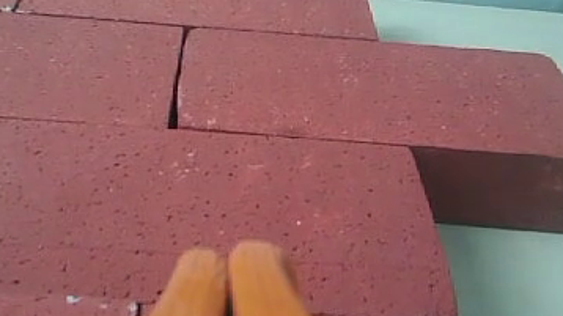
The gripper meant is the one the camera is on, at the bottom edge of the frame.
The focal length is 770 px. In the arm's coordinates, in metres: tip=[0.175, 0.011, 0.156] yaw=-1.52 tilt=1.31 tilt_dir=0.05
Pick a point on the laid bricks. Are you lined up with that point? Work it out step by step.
Laid bricks: at (159, 211)
Where the gripper would land if lowered vertically: below the image
Gap right in the image ≈ -0.024 m
Gap up in the image ≈ 0.170 m
Image right, in the arm's axes = (cos(yaw), sin(yaw)) = (cos(-1.52), sin(-1.52)) = (0.051, -0.999)
Image up, in the arm's axes = (-sin(yaw), cos(yaw)) = (0.999, 0.051)
Move = gap right · image right + gap up · image up = -0.024 · (0.051, -0.999) + 0.170 · (0.999, 0.051) = (0.169, 0.033) m
Target = tip + move = (0.175, 0.011) + (0.169, 0.033) = (0.344, 0.044) m
Distance to move = √(0.169² + 0.033²) = 0.172 m
Lined up (within 0.02 m)? 0.172 ≥ 0.02, so no
